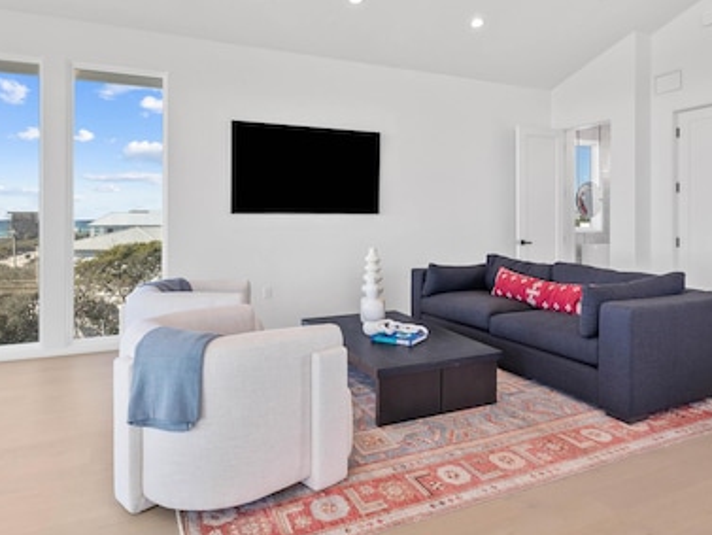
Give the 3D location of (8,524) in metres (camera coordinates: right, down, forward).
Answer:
(-1.29, 0.95, 2.31)

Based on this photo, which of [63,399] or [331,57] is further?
[331,57]

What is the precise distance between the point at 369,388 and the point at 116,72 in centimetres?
342

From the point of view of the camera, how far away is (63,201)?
184 inches

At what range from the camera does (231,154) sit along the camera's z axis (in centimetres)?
512

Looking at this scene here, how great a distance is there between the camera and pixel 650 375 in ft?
9.97

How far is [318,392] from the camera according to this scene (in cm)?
231

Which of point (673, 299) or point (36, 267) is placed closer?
point (673, 299)

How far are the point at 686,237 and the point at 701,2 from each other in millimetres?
2238

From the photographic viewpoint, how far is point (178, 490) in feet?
7.23

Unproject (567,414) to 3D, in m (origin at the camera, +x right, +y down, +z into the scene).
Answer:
(1.22, 0.83, 3.18)

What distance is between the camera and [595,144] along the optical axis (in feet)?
22.4

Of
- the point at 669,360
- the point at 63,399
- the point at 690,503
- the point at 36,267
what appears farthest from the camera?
the point at 36,267

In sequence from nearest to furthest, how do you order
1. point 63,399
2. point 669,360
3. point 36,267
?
point 669,360 → point 63,399 → point 36,267

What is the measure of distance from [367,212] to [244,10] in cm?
222

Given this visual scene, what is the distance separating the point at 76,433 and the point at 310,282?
2.71 m

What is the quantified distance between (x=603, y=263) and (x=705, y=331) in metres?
3.47

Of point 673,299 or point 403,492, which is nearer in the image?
point 403,492

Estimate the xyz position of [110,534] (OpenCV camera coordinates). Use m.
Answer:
(-0.88, 0.96, 2.22)

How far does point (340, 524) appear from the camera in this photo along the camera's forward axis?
2.18 metres

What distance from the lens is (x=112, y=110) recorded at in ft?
16.1

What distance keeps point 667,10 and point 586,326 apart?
3737mm

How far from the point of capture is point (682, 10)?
16.4 feet
